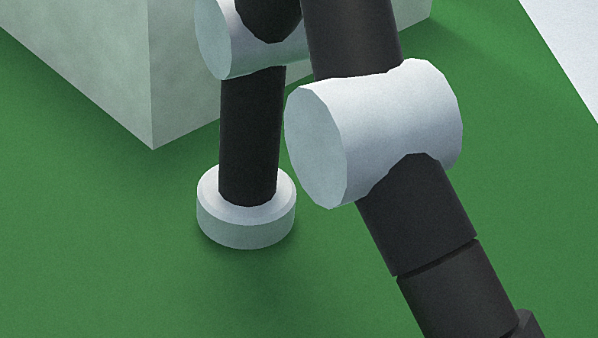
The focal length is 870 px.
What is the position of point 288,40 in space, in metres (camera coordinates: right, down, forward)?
(-0.007, -0.089, 0.599)

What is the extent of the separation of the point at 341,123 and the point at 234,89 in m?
0.24

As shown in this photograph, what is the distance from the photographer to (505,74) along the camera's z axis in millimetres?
942

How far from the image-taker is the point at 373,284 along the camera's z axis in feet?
2.26

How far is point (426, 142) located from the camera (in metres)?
0.42

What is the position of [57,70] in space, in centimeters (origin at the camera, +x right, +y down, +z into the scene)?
(-24.3, -9.9, 87.6)

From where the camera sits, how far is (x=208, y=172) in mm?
726

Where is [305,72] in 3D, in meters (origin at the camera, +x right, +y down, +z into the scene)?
(0.006, -0.101, 0.903)

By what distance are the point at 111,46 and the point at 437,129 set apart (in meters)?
0.43

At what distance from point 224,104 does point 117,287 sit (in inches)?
6.42

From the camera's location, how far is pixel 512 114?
886 millimetres

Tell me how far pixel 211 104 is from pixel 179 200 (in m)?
0.12

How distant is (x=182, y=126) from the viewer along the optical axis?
31.83 inches

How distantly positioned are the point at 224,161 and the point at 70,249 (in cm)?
14.3

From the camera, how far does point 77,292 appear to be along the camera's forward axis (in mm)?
660

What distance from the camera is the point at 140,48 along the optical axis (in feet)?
2.42

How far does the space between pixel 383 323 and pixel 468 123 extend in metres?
0.28

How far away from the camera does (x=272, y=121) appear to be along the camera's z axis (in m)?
0.65
